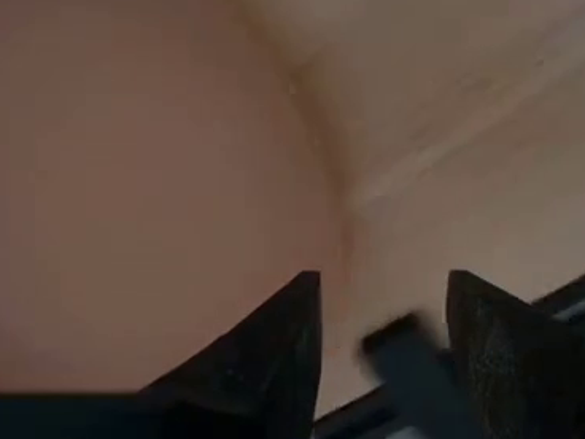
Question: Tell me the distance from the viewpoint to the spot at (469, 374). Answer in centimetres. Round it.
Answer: 9 centimetres

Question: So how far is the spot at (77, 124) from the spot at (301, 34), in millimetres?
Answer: 81 millimetres

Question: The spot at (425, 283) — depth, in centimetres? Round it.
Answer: 17 centimetres

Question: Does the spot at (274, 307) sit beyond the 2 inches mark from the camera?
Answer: yes

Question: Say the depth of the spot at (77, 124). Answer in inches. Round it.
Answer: 7 inches

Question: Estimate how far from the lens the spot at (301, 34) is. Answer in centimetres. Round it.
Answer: 15 centimetres

